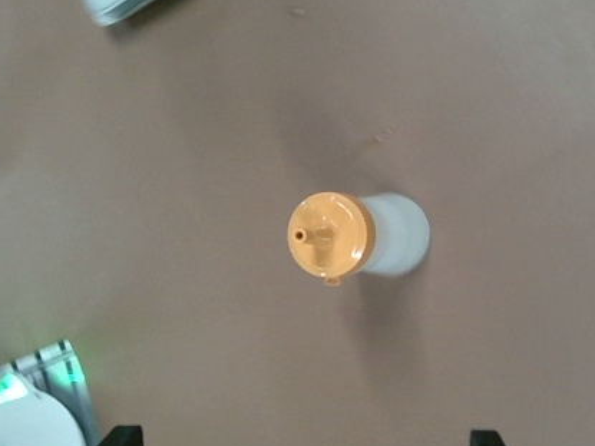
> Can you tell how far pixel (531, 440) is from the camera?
42.4 centimeters
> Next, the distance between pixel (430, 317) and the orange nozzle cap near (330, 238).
17.4 centimeters
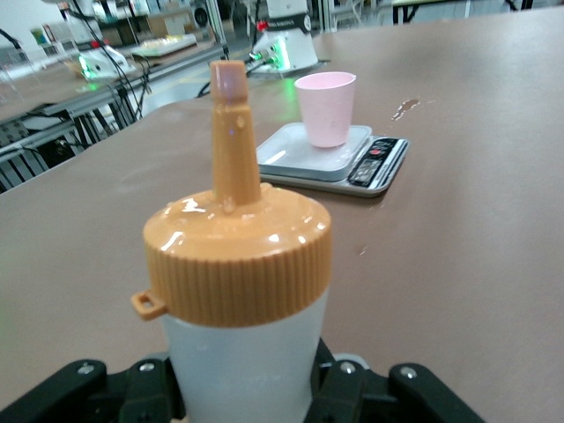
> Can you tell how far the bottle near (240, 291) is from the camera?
8.0 centimeters
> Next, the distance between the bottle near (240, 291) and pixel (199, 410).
5.0 centimeters
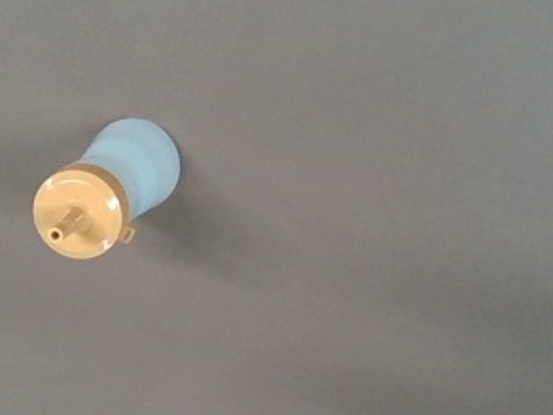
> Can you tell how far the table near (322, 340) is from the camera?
59.4 centimeters
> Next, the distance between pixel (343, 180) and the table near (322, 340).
13.0 centimeters
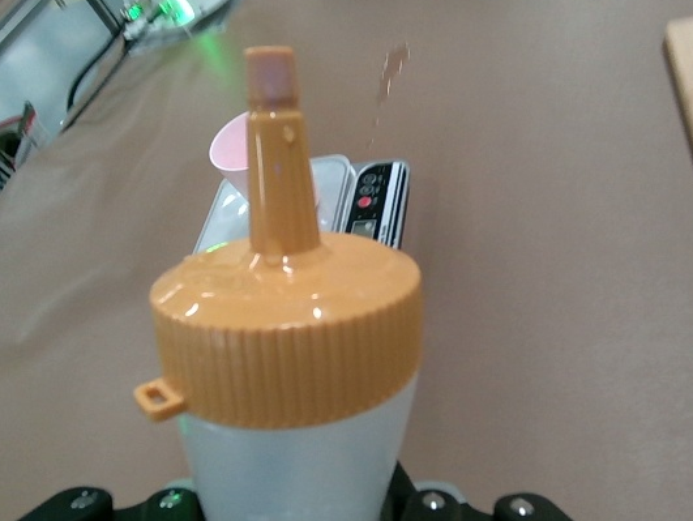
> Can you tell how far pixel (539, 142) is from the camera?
46.7 centimeters
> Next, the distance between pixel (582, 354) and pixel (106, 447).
39.2 centimeters
